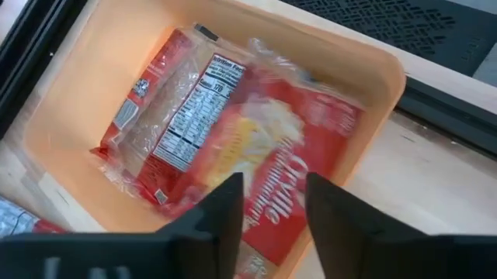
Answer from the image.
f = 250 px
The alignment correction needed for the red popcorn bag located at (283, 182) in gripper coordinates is 0.015 metres right and 0.042 metres down.
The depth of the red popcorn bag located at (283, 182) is 0.193 metres.
